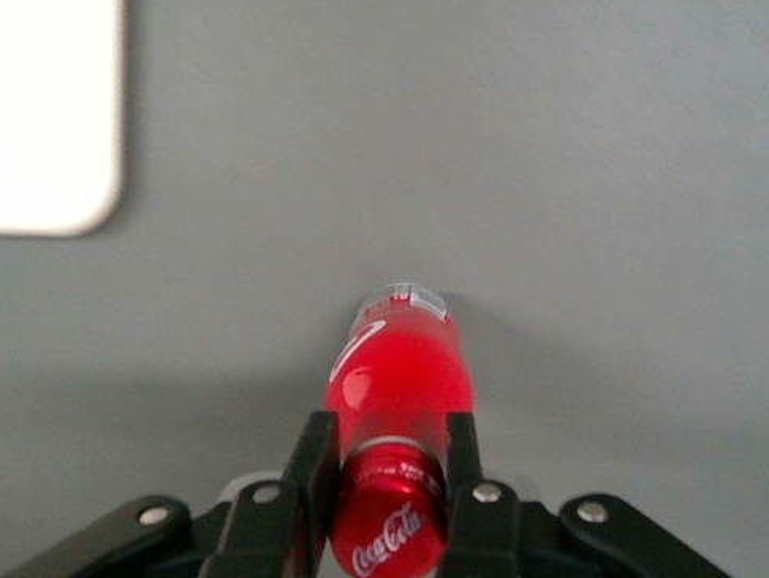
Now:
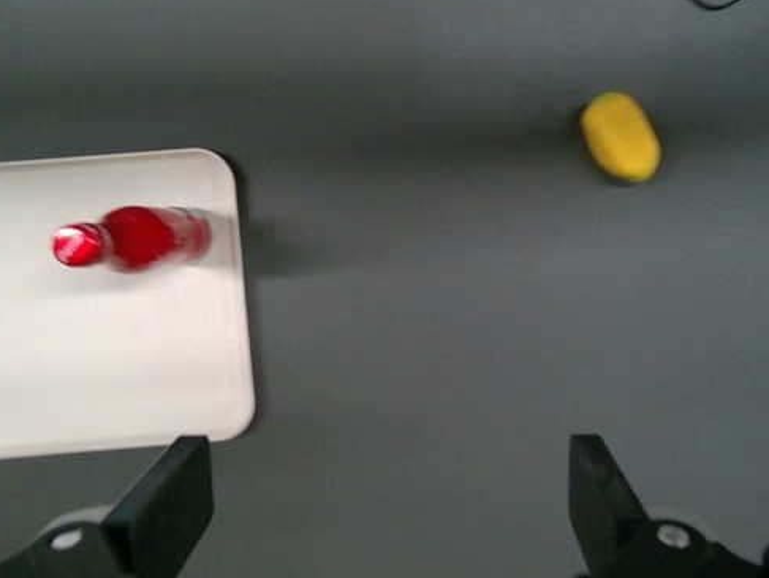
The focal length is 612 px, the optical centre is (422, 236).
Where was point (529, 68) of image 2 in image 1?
out of view
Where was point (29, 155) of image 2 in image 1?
out of view
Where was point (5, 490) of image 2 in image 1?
out of view
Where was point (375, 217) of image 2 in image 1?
out of view
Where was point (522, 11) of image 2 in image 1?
out of view
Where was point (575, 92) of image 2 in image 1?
out of view
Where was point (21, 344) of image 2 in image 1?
out of view
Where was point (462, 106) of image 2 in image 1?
out of view
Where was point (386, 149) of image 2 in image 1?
out of view
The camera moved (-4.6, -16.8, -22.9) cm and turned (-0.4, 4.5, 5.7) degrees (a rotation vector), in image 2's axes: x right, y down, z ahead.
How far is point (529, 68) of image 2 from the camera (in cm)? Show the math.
Match in image 1: out of view, so can't triangulate
Depth by eye ~ 56.4 cm
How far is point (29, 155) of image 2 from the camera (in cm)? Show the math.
Match in image 1: out of view, so can't triangulate
Depth by eye ~ 55.1 cm
